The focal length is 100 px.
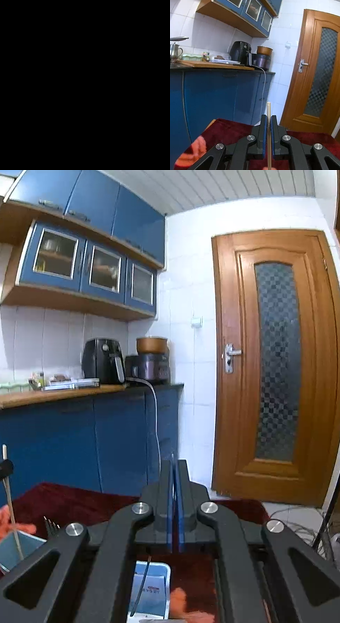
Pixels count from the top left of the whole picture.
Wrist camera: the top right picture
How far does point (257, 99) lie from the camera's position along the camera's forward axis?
1254 mm

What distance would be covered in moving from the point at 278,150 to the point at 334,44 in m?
1.513

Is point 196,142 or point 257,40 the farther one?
point 257,40

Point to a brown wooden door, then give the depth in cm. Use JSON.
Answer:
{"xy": [322, 72], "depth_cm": 109.9}

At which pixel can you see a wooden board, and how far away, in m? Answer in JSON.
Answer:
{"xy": [213, 64], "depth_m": 0.544}

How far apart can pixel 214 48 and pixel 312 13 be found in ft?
4.726

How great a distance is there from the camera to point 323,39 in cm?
103.6

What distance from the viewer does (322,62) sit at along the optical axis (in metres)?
1.086

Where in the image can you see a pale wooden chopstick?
(268, 136)

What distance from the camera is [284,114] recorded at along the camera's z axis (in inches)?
55.05

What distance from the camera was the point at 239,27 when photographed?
1.200 meters

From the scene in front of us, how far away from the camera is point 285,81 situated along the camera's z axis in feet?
4.636

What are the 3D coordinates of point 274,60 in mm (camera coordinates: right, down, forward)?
(292, -372, 1476)

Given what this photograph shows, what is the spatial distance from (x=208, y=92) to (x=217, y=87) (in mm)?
75

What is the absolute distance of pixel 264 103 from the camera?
59.40 inches

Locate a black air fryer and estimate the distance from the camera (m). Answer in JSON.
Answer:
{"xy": [241, 51], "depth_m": 1.063}

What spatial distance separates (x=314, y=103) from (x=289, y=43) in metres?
0.939

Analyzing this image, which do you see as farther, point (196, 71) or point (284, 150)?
point (196, 71)

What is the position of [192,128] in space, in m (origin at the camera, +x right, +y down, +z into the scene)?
(-0.420, 0.268, 0.529)

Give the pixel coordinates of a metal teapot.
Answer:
[172,52]

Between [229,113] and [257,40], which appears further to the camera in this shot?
[257,40]

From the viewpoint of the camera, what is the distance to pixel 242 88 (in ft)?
3.071
